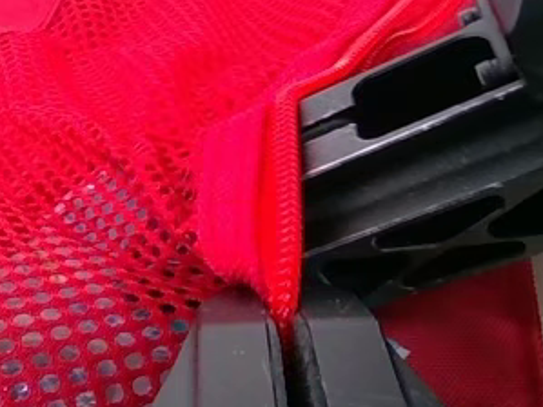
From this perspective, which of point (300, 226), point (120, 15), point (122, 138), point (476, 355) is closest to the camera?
point (300, 226)

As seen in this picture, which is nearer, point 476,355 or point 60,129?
point 476,355

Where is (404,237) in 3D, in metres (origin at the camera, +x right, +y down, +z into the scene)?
(0.019, 0.005, 0.106)

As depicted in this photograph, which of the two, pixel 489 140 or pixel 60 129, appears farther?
pixel 60 129

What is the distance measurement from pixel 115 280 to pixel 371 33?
77mm

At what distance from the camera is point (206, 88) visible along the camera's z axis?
0.538 feet

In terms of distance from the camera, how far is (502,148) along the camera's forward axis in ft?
0.337

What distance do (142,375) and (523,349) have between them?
0.061 meters

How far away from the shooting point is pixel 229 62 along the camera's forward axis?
0.171m

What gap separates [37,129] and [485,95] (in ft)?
0.314

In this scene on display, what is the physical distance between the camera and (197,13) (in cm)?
18.6

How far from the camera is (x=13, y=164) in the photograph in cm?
14.9

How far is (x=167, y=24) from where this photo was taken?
185 mm

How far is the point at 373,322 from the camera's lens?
78 mm

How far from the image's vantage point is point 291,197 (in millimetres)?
99

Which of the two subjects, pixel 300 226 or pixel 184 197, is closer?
pixel 300 226

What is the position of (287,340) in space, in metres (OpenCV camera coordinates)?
(0.002, 0.016, 0.082)

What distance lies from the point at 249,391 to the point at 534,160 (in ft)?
0.181

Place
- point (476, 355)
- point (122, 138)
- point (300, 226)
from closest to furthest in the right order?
point (300, 226) → point (476, 355) → point (122, 138)

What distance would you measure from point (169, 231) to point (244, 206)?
3.0cm

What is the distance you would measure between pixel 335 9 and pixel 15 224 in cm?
9.3

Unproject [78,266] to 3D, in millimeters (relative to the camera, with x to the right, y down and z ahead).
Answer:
(-34, 11, 123)

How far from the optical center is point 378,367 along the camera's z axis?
71 mm
